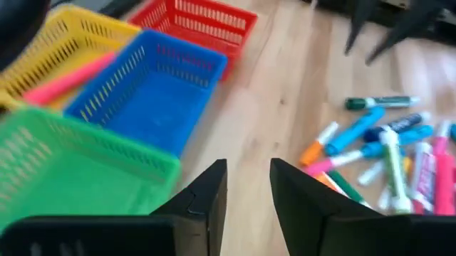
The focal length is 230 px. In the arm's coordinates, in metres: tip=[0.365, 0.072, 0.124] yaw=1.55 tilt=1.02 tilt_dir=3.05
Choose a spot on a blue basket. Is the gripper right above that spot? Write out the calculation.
Blue basket: at (144, 99)
Where the gripper would land: (226, 239)
Gap right in the picture ≈ -0.105 m
Gap up in the picture ≈ 0.159 m
Picture right, in the arm's axes = (cos(yaw), sin(yaw)) = (cos(1.55), sin(1.55)) = (0.021, 1.000)
Picture up, in the arm's axes = (-sin(yaw), cos(yaw)) = (-1.000, 0.021)
Move = gap right × picture right + gap up × picture up = -0.105 × (0.021, 1.000) + 0.159 × (-1.000, 0.021) = (-0.161, -0.102) m
New position = tip + move = (0.365, 0.072) + (-0.161, -0.102) = (0.204, -0.030) m
Distance to move = √((-0.161)² + (-0.102)²) = 0.191 m
Lined up (within 0.02 m)? 0.191 ≥ 0.02, so no
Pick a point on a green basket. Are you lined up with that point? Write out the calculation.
Green basket: at (76, 171)
Where the gripper would land: (226, 239)
Gap right in the picture ≈ -0.150 m
Gap up in the picture ≈ 0.056 m
Picture right, in the arm's axes = (cos(yaw), sin(yaw)) = (cos(1.55), sin(1.55)) = (0.021, 1.000)
Picture up, in the arm's axes = (-sin(yaw), cos(yaw)) = (-1.000, 0.021)
Move = gap right × picture right + gap up × picture up = -0.150 × (0.021, 1.000) + 0.056 × (-1.000, 0.021) = (-0.059, -0.149) m
New position = tip + move = (0.365, 0.072) + (-0.059, -0.149) = (0.306, -0.077) m
Distance to move = √((-0.059)² + (-0.149)²) = 0.160 m
Lined up (within 0.02 m)? 0.160 ≥ 0.02, so no
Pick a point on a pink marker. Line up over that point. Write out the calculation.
Pink marker: at (440, 139)
Where the gripper would land: (226, 239)
Gap right in the picture ≈ 0.296 m
Gap up in the picture ≈ 0.132 m
Picture right, in the arm's axes = (cos(yaw), sin(yaw)) = (cos(1.55), sin(1.55)) = (0.021, 1.000)
Picture up, in the arm's axes = (-sin(yaw), cos(yaw)) = (-1.000, 0.021)
Move = gap right × picture right + gap up × picture up = 0.296 × (0.021, 1.000) + 0.132 × (-1.000, 0.021) = (-0.126, 0.299) m
New position = tip + move = (0.365, 0.072) + (-0.126, 0.299) = (0.239, 0.371) m
Distance to move = √((-0.126)² + 0.299²) = 0.324 m
Lined up to begin with (within 0.02 m)? 0.324 ≥ 0.02, so no
